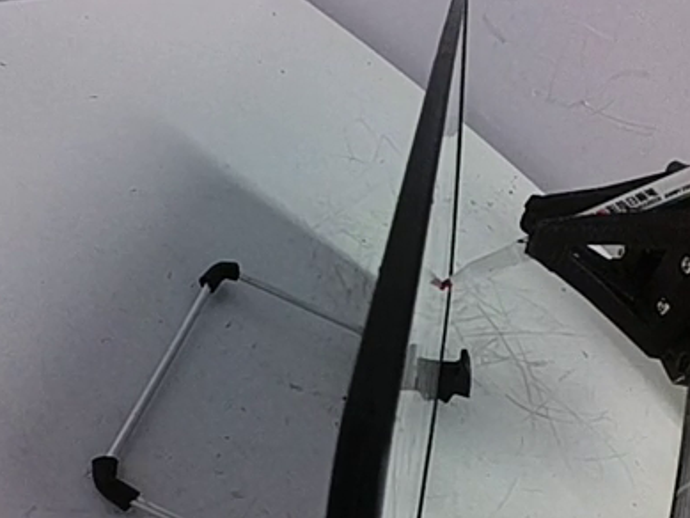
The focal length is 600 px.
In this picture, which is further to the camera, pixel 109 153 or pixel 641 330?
pixel 109 153

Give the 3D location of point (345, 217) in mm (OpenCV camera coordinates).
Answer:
(0, -31, 453)

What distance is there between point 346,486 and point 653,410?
514 millimetres

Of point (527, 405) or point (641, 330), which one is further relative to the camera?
point (527, 405)

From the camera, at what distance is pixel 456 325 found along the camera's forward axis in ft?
1.40

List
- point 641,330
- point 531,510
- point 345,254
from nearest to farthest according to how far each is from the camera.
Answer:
point 641,330
point 531,510
point 345,254

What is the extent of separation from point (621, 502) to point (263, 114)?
1.376ft

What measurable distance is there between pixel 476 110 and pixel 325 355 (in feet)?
1.57

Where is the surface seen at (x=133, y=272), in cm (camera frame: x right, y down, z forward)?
(-11.8, 0.6, 32.3)

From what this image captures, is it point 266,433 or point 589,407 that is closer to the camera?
point 266,433

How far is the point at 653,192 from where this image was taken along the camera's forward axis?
20.9 cm

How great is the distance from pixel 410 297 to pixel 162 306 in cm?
26.5

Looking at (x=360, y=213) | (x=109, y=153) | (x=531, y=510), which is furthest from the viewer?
(x=360, y=213)

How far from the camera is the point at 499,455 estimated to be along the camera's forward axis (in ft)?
1.17

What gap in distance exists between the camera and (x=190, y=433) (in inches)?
10.74

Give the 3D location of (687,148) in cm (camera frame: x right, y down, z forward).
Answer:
(38.4, -13.2, 60.1)

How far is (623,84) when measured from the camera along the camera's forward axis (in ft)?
2.03

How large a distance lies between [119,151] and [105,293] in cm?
12.5

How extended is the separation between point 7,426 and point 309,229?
9.75 inches

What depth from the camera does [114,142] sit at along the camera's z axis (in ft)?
1.28

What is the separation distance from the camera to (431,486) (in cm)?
31.5

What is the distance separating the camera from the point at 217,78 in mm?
511

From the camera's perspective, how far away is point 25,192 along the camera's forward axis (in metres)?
0.32
